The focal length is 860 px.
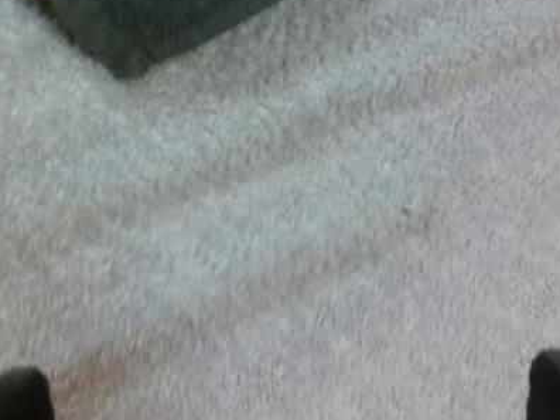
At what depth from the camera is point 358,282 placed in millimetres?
307

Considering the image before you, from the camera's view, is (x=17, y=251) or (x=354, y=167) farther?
(x=354, y=167)

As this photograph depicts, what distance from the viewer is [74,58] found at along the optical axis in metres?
0.29

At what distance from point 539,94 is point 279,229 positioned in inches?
4.62

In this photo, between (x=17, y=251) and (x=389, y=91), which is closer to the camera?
(x=17, y=251)

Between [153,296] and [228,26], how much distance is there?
97mm

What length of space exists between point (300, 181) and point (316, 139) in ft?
0.05

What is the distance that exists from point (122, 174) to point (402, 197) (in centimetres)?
10.1

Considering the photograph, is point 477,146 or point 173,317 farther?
point 477,146

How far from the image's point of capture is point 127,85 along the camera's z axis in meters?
0.29

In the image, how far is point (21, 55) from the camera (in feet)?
0.92

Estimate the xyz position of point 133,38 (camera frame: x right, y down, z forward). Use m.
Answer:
(-0.050, -0.058, 0.290)

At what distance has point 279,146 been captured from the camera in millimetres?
303

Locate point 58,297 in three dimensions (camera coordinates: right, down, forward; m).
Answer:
(-0.071, 0.028, 0.278)

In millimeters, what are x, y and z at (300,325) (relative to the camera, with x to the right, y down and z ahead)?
(7, 40, 299)

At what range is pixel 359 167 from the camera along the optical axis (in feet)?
1.02

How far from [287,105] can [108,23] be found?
0.07m

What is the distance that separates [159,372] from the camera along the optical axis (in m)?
0.28

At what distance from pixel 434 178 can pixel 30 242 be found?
0.476ft

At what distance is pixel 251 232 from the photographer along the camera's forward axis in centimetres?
29.7

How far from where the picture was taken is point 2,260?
0.898ft
